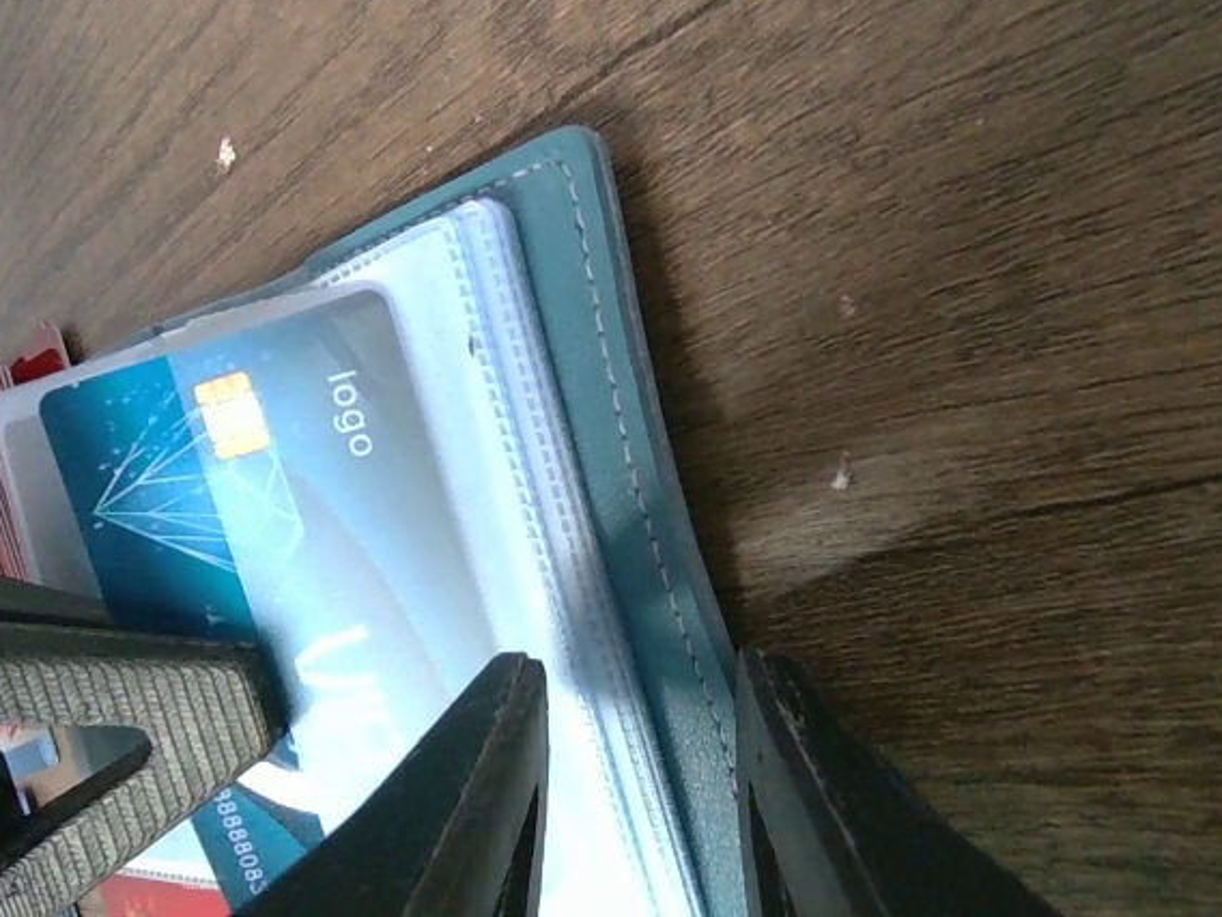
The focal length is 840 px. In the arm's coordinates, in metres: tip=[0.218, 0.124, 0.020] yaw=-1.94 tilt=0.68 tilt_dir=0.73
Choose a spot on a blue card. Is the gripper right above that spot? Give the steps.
Blue card: pixel (254, 481)
Spot straight below the gripper: (655, 692)
Offset right in the image ~ -0.058 m
Offset up in the image ~ 0.019 m
Image right, in the arm's axes = (cos(yaw), sin(yaw)) = (cos(-1.94), sin(-1.94)) = (-0.361, -0.933)
Image up, in the arm's axes = (-sin(yaw), cos(yaw)) = (0.933, -0.361)
Move = offset right * image right + offset up * image up = -0.058 * (-0.361, -0.933) + 0.019 * (0.933, -0.361) = (0.039, 0.047) m
Target = tip + move = (0.218, 0.124) + (0.039, 0.047) = (0.257, 0.171) m
Length of the move = sqrt(0.039**2 + 0.047**2) = 0.061 m
Lined up (within 0.02 m)? 0.061 >= 0.02, so no
